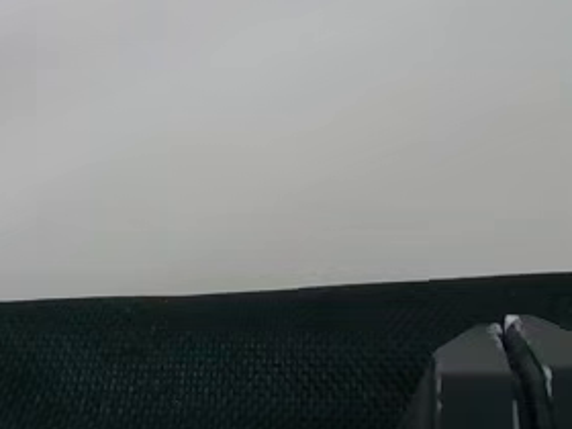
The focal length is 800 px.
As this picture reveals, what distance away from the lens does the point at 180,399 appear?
112 mm

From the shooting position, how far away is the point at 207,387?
0.11 m

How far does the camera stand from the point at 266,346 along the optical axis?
0.12m

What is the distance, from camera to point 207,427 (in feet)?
0.35

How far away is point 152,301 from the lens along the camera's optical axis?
127 millimetres

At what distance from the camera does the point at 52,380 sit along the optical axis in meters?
0.12

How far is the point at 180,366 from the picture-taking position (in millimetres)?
116

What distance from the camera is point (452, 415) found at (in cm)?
6.7

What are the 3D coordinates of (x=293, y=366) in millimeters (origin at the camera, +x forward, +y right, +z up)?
(111, 1, -21)

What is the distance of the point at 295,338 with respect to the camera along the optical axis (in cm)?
11.5

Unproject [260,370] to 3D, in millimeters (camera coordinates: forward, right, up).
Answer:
(112, -3, -22)
